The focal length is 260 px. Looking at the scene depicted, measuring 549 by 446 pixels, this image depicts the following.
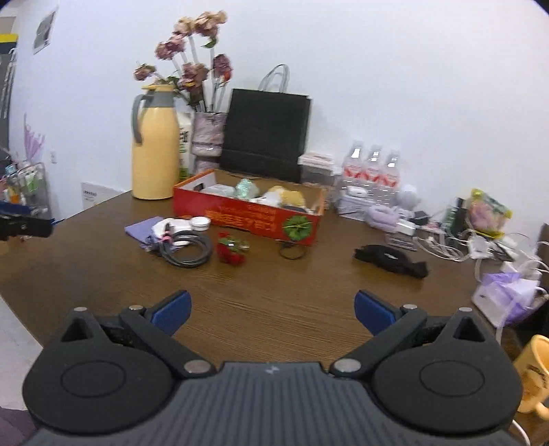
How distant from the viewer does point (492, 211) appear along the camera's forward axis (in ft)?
2.155

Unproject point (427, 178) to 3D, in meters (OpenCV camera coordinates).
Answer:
(0.502, -0.172, 0.727)

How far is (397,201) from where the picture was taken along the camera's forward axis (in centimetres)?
74.4

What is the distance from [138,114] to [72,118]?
1.034m

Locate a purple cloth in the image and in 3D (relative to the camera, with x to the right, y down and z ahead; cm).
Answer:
(142, 228), at (-26.8, -0.6, 47.3)

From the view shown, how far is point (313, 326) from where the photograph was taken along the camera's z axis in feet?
1.048

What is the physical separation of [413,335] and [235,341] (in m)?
0.246

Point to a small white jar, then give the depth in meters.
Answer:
(200, 223), 0.511 meters

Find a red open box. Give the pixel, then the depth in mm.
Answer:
(247,216), 519 mm

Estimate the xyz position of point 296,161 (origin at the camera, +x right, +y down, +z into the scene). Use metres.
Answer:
(0.062, -0.200, 0.716)

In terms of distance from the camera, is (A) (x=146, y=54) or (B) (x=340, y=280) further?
(A) (x=146, y=54)

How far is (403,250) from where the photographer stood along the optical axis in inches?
22.48

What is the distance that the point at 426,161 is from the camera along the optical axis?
0.707 m

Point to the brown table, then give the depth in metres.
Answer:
(86,271), 0.329 metres

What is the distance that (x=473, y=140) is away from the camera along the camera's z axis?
62.4cm

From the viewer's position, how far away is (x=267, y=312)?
1.090 feet

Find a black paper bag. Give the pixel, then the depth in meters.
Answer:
(266, 133), 0.713 meters

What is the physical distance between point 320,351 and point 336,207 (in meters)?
0.518

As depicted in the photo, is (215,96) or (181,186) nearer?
(181,186)

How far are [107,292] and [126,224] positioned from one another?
0.758ft

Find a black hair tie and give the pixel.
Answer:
[292, 252]

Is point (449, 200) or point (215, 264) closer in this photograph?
point (215, 264)

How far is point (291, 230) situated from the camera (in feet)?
1.675
